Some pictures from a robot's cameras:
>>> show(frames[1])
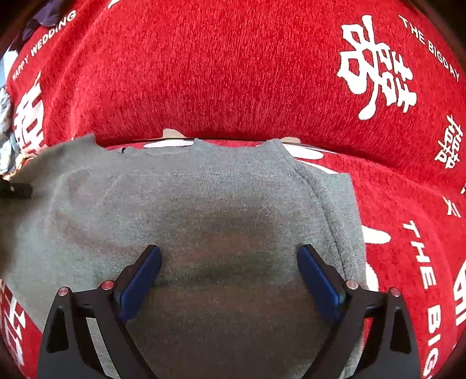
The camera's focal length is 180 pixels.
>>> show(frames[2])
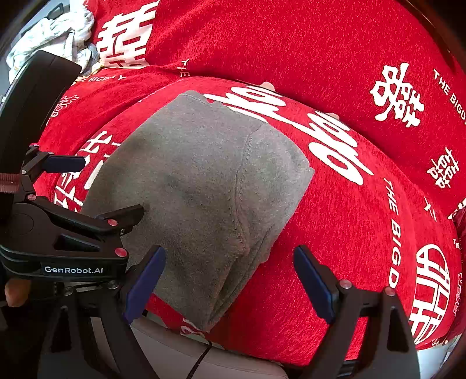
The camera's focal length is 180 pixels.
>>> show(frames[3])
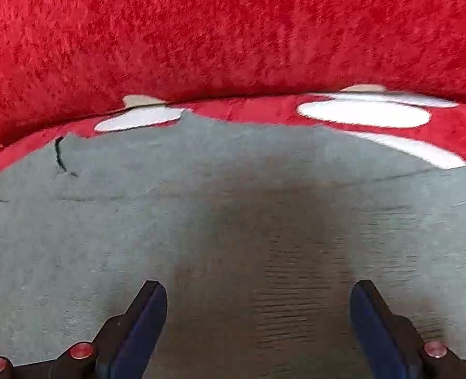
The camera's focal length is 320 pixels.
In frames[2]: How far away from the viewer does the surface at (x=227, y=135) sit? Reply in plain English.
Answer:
The photo places the surface at (x=227, y=135) at a depth of 0.206 meters.
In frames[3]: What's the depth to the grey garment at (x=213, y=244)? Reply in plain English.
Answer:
The grey garment at (x=213, y=244) appears at a camera distance of 0.160 meters.
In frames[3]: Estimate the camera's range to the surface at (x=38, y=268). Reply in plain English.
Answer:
The distance from the camera to the surface at (x=38, y=268) is 0.178 meters.
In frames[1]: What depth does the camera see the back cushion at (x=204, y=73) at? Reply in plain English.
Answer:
The distance from the camera to the back cushion at (x=204, y=73) is 0.188 meters.
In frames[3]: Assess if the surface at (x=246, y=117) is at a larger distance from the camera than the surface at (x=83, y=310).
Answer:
yes
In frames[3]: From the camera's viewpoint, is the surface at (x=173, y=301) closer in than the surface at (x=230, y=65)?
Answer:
yes
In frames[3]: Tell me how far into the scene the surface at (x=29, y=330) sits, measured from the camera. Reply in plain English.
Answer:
From where the picture was taken, the surface at (x=29, y=330) is about 0.152 meters away.
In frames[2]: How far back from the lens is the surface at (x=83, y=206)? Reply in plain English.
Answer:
The surface at (x=83, y=206) appears at a camera distance of 0.158 meters.
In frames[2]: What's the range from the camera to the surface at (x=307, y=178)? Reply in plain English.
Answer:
The scene depth at the surface at (x=307, y=178) is 0.201 meters.
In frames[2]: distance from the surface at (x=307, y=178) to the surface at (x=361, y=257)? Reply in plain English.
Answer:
As the crow flies, the surface at (x=307, y=178) to the surface at (x=361, y=257) is 0.134 meters.
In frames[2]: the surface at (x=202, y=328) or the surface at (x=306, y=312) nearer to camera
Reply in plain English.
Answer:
Of the two, the surface at (x=202, y=328) and the surface at (x=306, y=312), the one nearest the camera is the surface at (x=202, y=328).
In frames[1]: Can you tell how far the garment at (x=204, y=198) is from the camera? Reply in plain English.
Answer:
The camera's distance to the garment at (x=204, y=198) comes out to 0.146 meters.
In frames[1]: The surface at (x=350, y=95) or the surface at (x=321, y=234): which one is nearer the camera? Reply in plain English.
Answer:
Weighing the surface at (x=350, y=95) against the surface at (x=321, y=234) for camera distance, the nearer is the surface at (x=321, y=234).
